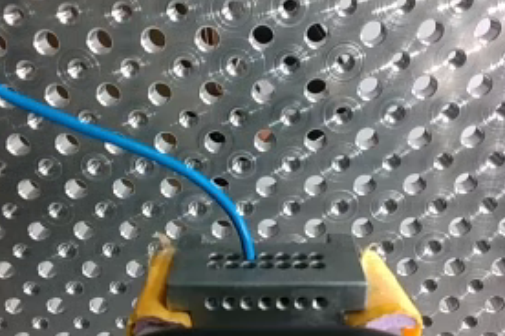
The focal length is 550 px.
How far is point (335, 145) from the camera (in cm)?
21.9
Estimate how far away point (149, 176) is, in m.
0.23
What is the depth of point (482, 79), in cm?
20.6
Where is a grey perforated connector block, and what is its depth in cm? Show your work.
Location: (290, 289)
Edge pixels: (169, 283), (364, 281)
Size in the image = √((364 − 169)² + (283 − 281)²) = 195 px
True size ≈ 4.0 cm
Distance from the camera = focal length × true size / size in the image = 550 × 4.0 / 195 = 11.3 cm
